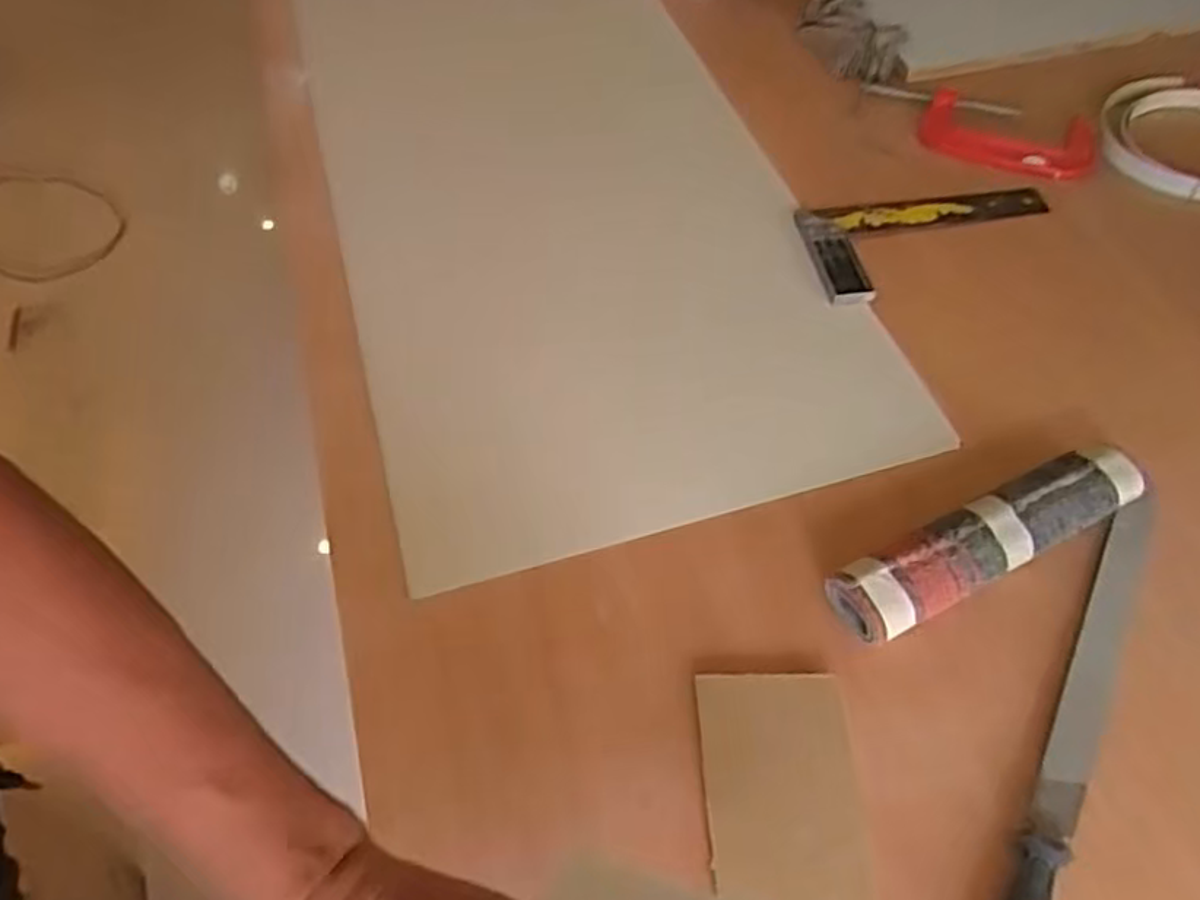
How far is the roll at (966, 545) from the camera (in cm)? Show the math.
Opposite edges: (838, 618), (1134, 462)
True size: about 24.3 cm
Size in the image = sqrt((1134 - 838)^2 + (618 - 462)^2) = 335 px
Focal length: about 920 px
Distance = focal length * true size / size in the image = 920 * 24.3 / 335 = 66.7 cm
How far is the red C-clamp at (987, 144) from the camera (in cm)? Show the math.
Opposite edges: (861, 88), (1095, 138)
True size: about 26.0 cm
Size in the image = sqrt((1095 - 861)^2 + (138 - 88)^2) = 239 px
Distance = focal length * true size / size in the image = 920 * 26.0 / 239 = 100.1 cm
